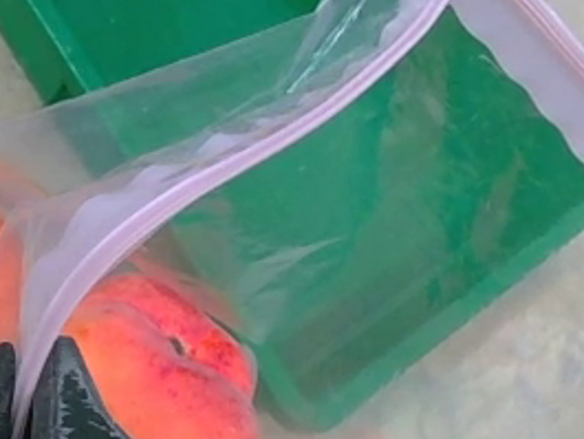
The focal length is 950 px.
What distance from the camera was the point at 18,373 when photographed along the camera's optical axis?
0.12 metres

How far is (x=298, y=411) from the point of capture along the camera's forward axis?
407 mm

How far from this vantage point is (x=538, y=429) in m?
0.54

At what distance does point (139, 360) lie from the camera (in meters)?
0.26

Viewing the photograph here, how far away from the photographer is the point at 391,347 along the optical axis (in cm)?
43.9

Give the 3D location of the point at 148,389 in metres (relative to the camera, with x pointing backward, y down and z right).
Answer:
(-0.257, 0.046, -0.040)

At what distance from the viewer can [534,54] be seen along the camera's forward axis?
0.19 m

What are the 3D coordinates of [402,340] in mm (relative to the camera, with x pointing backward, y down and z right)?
(-443, 54, 46)

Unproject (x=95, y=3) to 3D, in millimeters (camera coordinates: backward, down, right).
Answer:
(-482, -113, -103)

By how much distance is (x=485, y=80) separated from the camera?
548mm

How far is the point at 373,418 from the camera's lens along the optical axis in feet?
1.59

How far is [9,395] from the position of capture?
4.39 inches
